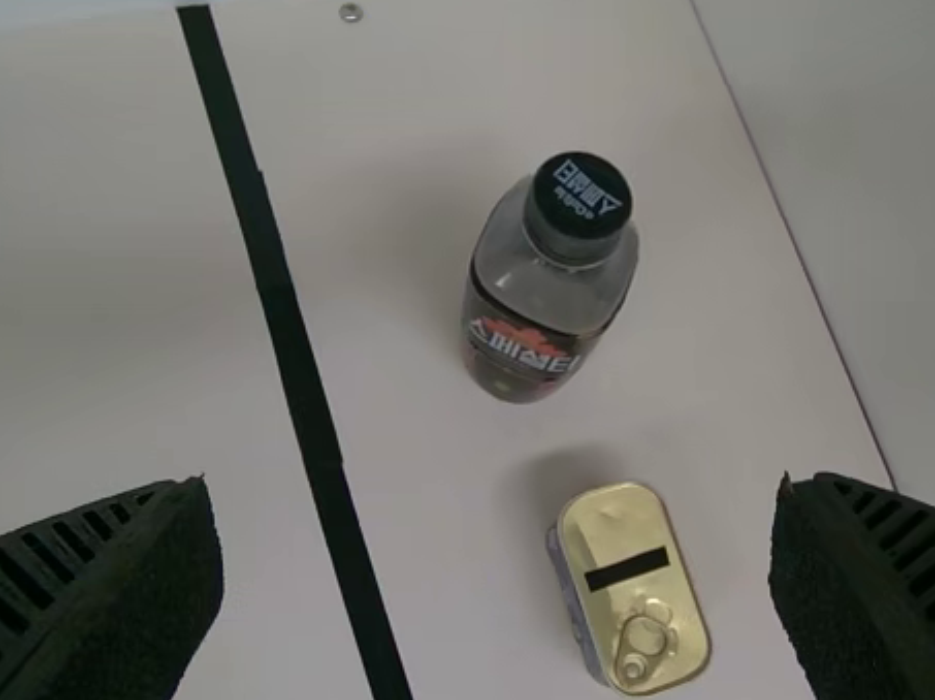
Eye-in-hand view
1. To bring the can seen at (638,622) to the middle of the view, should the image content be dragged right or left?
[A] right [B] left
B
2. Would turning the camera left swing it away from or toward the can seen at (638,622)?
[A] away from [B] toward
A
